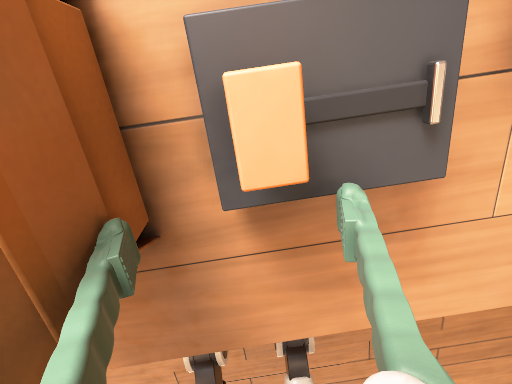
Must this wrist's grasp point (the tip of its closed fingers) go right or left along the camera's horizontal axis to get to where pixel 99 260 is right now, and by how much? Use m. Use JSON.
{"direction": "left", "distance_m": 0.063}

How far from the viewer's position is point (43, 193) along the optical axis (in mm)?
124

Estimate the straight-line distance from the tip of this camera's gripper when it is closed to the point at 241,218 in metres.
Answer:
0.09

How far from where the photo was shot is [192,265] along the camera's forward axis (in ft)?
0.92

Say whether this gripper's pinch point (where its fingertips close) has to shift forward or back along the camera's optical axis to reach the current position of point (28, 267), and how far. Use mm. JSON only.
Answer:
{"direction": "back", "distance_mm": 63}

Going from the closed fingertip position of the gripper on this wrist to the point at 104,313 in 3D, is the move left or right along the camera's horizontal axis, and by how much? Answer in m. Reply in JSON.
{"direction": "left", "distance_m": 0.048}

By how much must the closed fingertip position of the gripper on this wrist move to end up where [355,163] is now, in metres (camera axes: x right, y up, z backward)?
(0.079, 0.039, -0.012)

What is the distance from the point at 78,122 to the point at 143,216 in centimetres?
9.5

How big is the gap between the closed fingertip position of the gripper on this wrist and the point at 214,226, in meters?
0.10

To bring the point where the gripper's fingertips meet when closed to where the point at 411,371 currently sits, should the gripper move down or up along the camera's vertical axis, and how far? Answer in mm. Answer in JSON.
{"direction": "down", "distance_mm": 25}

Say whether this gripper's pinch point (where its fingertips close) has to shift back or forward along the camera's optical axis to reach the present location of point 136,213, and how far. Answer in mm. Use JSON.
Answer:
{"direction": "forward", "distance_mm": 45}

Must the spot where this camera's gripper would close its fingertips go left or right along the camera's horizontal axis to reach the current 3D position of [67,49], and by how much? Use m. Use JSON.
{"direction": "left", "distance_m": 0.097}

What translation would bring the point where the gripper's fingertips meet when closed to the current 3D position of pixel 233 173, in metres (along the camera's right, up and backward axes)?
(-0.003, 0.032, -0.009)

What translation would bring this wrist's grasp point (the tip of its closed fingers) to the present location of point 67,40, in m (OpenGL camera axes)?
(-0.098, 0.108, 0.013)

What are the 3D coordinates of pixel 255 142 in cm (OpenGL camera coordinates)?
(0.0, 2.3, -12.7)

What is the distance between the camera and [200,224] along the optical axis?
264 mm

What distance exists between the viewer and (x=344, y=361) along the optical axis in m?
1.45

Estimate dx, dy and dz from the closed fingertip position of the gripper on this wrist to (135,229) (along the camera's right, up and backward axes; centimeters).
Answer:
(-8.0, -1.0, -3.9)

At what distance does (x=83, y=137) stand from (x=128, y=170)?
5.6 centimetres

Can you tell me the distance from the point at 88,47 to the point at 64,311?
163 millimetres
